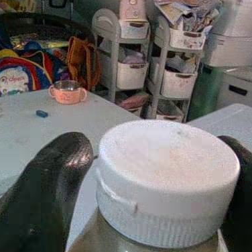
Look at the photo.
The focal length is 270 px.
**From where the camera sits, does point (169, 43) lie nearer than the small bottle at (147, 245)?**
no

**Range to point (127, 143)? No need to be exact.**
0.08 m or so.

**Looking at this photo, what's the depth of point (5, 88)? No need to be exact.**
It's about 1.19 m away.

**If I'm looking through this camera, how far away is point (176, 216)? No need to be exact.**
Around 0.06 m.

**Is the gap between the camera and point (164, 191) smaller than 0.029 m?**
no

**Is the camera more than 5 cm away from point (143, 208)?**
yes

